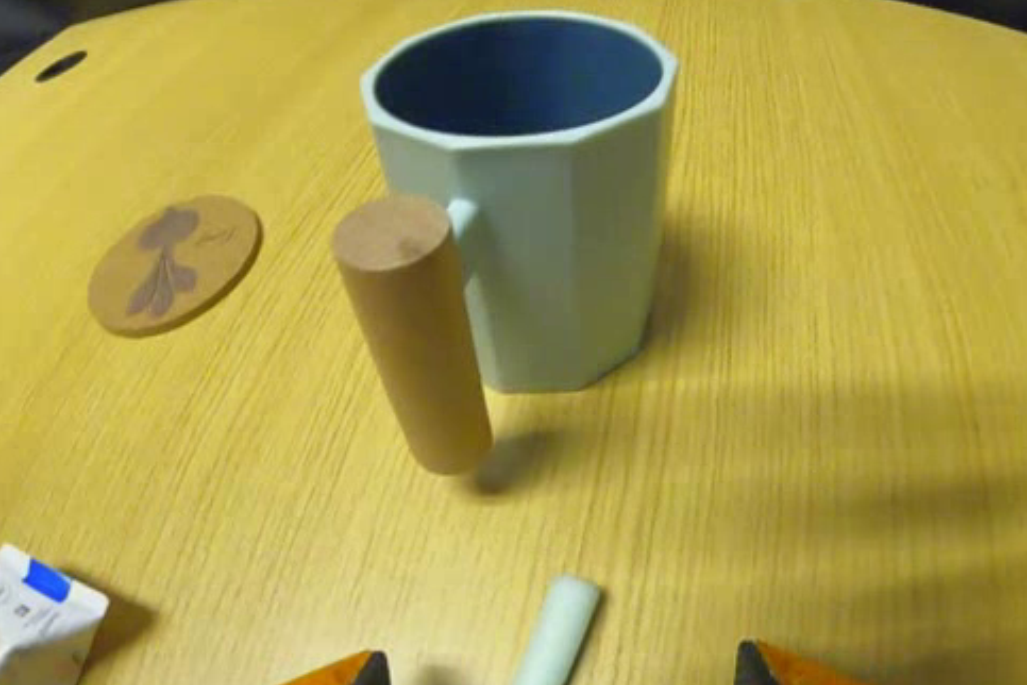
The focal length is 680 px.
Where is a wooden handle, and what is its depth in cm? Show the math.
Position in the image: (415, 330)
Edges: (370, 354), (468, 319)
Apparent size = √((468 - 370)² + (354 - 319)²) = 104 px
Physical size ≈ 2.0 cm
Depth = focal length · physical size / apparent size = 680 · 2.0 / 104 = 13.1 cm
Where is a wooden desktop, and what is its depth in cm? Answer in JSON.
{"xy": [1008, 447], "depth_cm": 18.9}
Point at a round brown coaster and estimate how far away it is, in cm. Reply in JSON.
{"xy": [173, 264], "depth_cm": 24.3}
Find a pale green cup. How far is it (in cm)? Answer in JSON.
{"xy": [539, 194], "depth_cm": 13.9}
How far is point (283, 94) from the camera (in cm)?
33.2
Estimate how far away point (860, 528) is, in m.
0.177
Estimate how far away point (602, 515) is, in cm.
18.4
